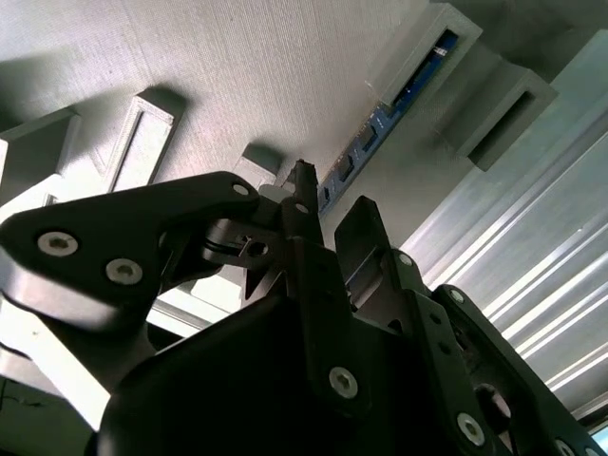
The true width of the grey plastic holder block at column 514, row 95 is 0.02 metres.
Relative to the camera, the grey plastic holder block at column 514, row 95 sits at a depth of 0.13 metres.
